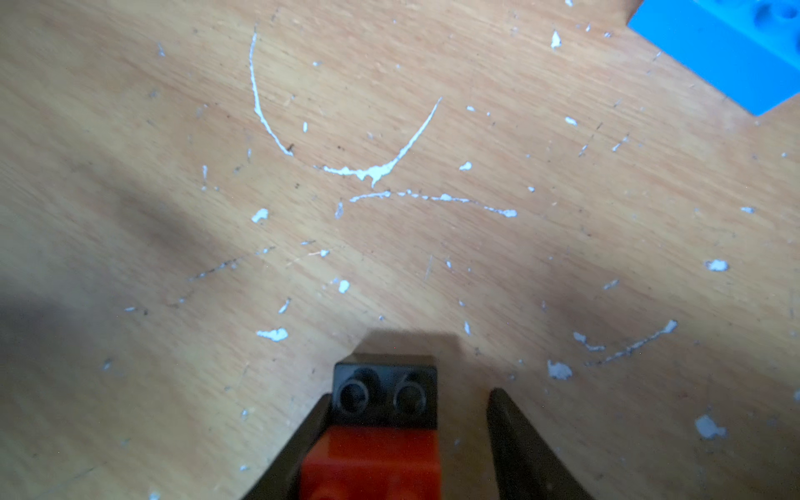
Report the depth value at the black brick @ (386, 395). In inches, please. Round it. -> approximately 3 inches
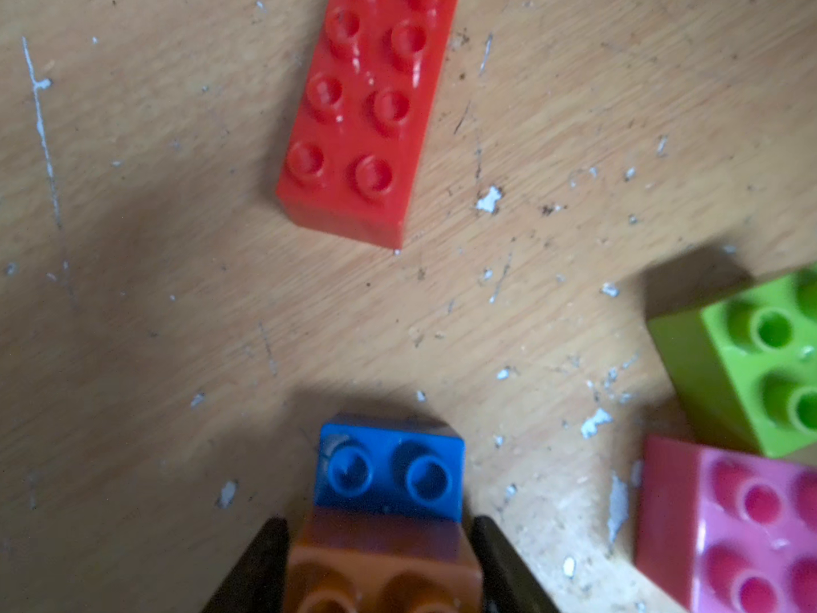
Report the depth value at the orange brick @ (381, 594). In inches, please. Round it. -> approximately 3 inches
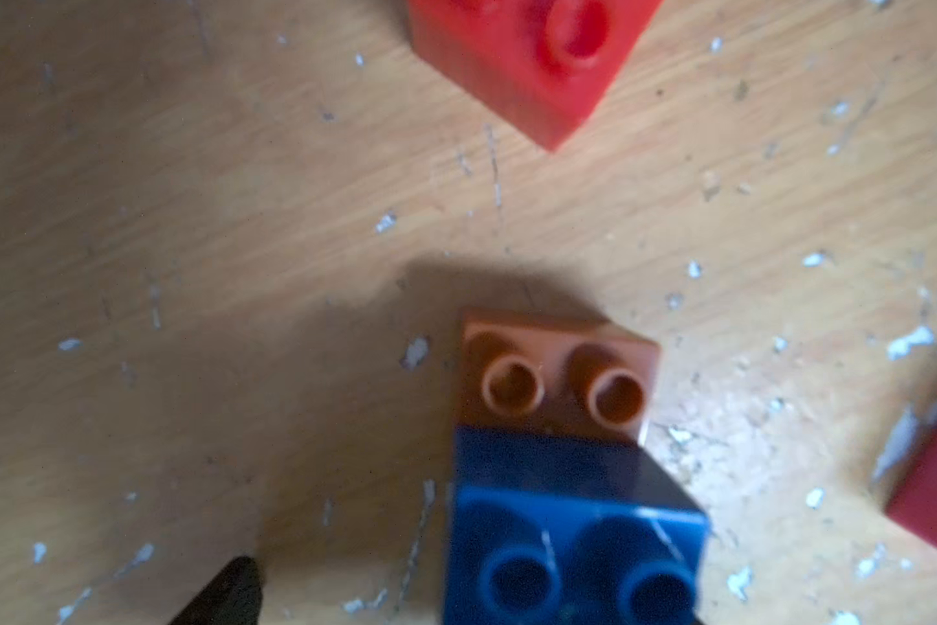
Report the depth value at the orange brick @ (560, 374). In inches, please. Round it. -> approximately 3 inches
